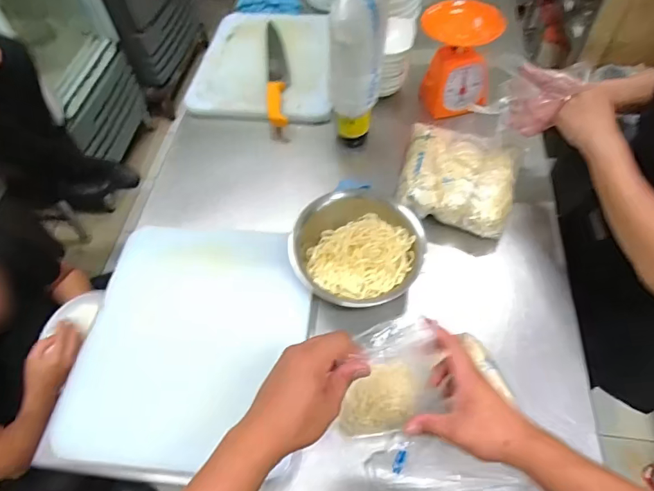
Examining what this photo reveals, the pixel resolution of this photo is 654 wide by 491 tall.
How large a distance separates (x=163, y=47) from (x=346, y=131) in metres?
1.59

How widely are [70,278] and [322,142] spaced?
30.27 inches

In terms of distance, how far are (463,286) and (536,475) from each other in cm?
38.4

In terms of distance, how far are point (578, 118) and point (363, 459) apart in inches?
23.62

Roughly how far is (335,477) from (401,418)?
144 millimetres

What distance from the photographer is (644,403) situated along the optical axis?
3.025 ft

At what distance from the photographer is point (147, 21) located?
1964 millimetres

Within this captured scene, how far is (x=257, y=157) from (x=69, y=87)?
1084 millimetres

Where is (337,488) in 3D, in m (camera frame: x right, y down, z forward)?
(0.014, 0.331, 0.606)

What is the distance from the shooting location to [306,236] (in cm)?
76.9

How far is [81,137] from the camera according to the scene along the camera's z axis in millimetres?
1660

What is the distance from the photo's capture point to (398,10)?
102.9 cm

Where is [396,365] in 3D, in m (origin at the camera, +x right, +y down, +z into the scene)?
(0.092, 0.159, 0.592)

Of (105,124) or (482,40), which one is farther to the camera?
(105,124)

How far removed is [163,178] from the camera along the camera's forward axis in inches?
34.36

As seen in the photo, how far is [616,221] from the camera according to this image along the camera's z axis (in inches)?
24.36

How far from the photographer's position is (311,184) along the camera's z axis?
91.6 cm

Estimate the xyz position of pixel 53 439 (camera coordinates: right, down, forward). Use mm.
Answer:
(-385, 272, 626)

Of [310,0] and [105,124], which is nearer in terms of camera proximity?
[310,0]

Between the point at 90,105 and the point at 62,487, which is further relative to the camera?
the point at 90,105

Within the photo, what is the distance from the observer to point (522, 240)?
31.74 inches

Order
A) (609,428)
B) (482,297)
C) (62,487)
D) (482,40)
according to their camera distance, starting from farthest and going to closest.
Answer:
(609,428), (62,487), (482,40), (482,297)

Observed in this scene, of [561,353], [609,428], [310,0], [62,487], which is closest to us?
[561,353]
